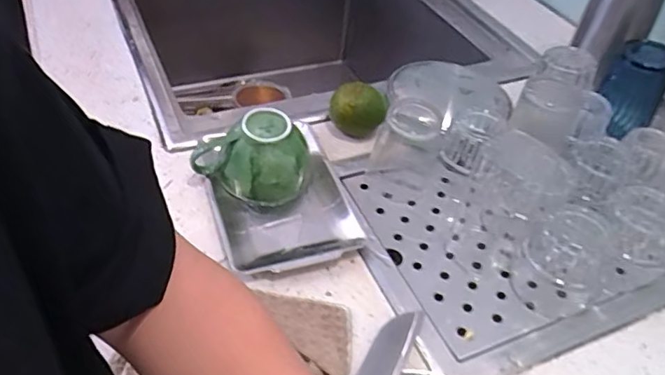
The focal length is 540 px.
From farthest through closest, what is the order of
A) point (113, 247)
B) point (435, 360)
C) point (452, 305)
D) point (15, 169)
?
1. point (452, 305)
2. point (435, 360)
3. point (113, 247)
4. point (15, 169)

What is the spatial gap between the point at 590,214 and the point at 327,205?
260 millimetres

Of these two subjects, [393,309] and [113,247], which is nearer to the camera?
[113,247]

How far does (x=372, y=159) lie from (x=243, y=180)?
0.162 meters

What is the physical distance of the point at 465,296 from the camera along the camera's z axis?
52.4 centimetres

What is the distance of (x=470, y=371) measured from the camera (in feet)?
1.520

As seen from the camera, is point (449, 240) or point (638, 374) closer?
point (638, 374)

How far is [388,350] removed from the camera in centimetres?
46.8

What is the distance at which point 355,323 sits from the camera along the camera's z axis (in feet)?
1.614

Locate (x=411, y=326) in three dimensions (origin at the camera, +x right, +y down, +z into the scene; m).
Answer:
(0.070, 0.123, 0.480)

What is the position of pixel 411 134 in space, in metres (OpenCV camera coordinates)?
(0.080, -0.053, 0.550)

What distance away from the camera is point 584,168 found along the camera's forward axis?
57.5 cm

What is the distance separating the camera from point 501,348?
0.482 metres

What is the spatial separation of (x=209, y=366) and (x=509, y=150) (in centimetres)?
38.3

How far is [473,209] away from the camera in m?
0.612

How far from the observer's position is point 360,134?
66.6 cm

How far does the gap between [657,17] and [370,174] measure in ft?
1.408

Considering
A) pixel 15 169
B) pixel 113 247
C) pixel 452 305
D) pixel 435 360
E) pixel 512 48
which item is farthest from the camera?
pixel 512 48

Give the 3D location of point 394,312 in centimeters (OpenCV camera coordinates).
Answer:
(5.7, 11.4, 49.8)

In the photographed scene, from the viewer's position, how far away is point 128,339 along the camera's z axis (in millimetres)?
288

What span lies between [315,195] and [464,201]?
0.563ft

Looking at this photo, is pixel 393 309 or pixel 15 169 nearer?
pixel 15 169

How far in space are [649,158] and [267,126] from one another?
0.423 meters
